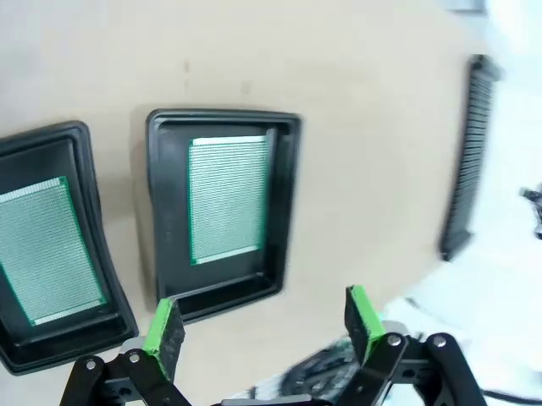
What's the z-distance of pixel column 58, row 233 from the camera? Use a full sentence. -> From the lens, pixel column 58, row 233 is about 19.7 cm away.
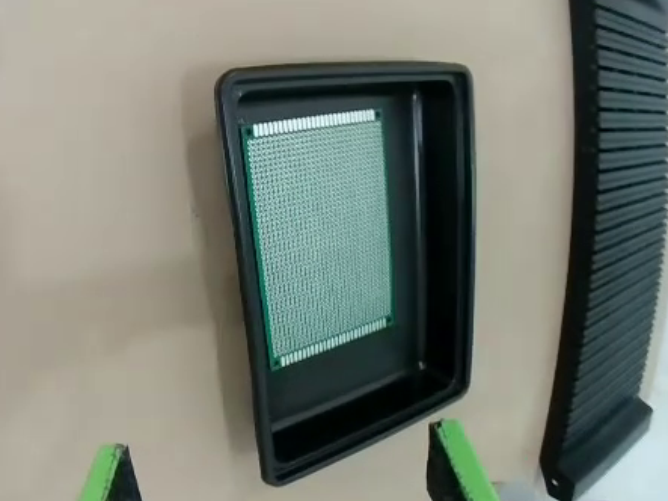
What's the z-distance of pixel column 195, row 249 from the camera? Use a full sentence. -> From the lens, pixel column 195, row 249 is about 22.3 cm away.
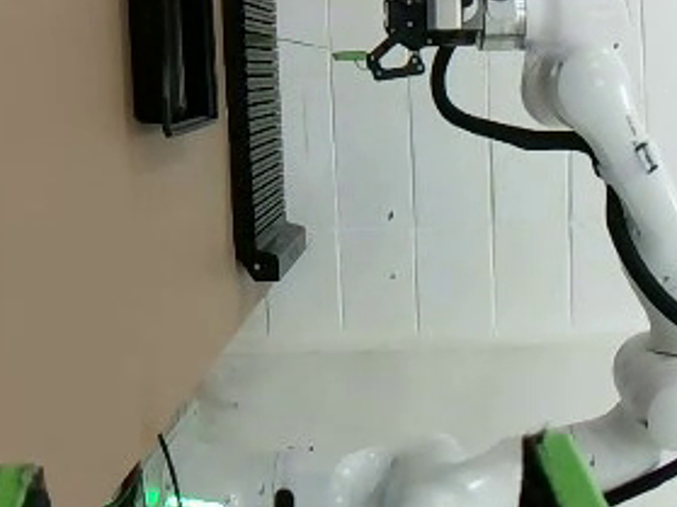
What's the z-distance of pixel column 357, row 498 from the camera? Use a full sentence. -> From the lens, pixel column 357, row 498 is about 105.8 cm away.
